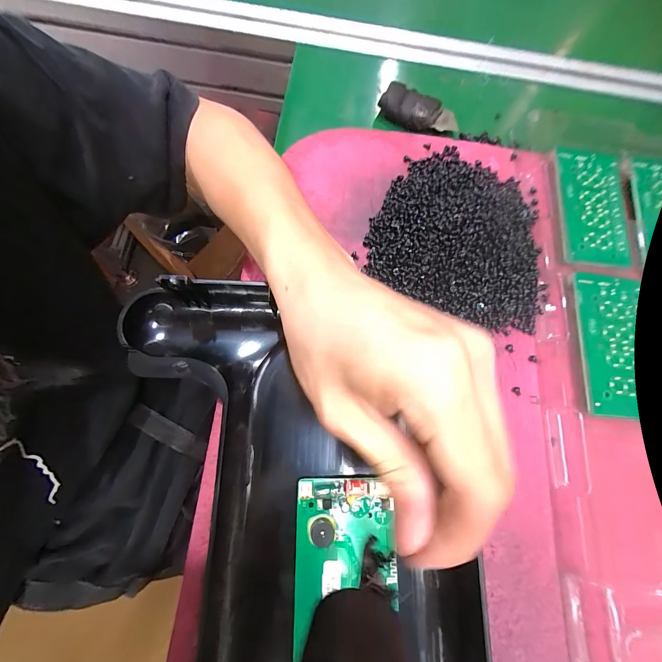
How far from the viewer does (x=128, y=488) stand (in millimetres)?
326

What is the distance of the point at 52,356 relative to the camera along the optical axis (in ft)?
0.833

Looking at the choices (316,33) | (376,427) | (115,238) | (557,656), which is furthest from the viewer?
(316,33)

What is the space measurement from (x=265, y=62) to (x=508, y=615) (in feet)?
1.698

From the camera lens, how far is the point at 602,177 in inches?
10.17

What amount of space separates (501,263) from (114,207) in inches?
11.51

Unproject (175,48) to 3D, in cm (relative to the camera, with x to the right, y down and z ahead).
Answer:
(-16.8, -30.6, 33.1)

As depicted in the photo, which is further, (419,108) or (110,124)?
(419,108)

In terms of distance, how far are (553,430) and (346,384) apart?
0.612 ft

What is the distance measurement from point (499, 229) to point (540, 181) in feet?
0.256

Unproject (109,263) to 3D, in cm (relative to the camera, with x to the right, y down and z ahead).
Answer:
(-18.3, -5.6, 25.3)

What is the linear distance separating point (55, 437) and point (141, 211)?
21.8 cm

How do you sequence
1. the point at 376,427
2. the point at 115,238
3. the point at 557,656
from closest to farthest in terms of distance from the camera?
the point at 376,427
the point at 557,656
the point at 115,238

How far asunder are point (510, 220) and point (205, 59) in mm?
364

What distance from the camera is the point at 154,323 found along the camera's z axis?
200mm

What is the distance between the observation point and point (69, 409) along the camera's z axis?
0.279 m

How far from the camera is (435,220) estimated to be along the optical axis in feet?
0.743

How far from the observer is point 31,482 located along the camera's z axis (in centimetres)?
26.6

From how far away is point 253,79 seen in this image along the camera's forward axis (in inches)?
13.70

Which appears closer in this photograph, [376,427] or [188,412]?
[376,427]

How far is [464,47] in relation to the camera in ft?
1.029

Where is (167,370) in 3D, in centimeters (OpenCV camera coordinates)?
(-10.3, 2.5, 19.4)

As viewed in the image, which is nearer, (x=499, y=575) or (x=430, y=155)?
(x=499, y=575)
